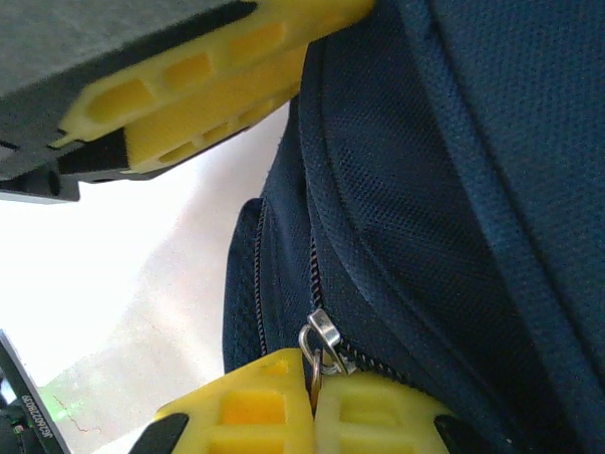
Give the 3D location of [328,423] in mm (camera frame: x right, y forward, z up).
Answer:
(4, 61, -31)

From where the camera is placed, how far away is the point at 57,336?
1.010 ft

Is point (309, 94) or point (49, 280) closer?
point (309, 94)

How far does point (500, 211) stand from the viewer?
5.8 cm

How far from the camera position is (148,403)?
25.3 cm

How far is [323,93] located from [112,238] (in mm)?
239

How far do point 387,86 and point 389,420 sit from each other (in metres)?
0.06

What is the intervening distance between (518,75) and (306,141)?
4.1cm

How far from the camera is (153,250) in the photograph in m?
0.26

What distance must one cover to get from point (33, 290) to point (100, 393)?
0.12m

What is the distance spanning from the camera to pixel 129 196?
0.883 feet

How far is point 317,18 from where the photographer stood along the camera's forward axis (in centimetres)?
6.0

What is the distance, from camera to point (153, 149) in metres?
0.09

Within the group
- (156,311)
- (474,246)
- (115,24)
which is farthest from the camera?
(156,311)

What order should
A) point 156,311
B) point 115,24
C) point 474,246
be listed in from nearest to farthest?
point 115,24
point 474,246
point 156,311

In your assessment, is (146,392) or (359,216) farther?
(146,392)

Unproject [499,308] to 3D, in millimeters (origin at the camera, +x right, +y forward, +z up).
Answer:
(33, 65, -14)

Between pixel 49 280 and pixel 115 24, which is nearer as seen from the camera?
pixel 115 24

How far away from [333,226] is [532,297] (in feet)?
0.12

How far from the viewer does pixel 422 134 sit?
0.07 meters

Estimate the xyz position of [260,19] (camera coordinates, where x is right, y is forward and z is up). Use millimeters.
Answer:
(-6, 53, 28)

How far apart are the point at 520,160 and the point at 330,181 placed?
3.5 centimetres

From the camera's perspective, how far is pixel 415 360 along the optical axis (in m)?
0.07
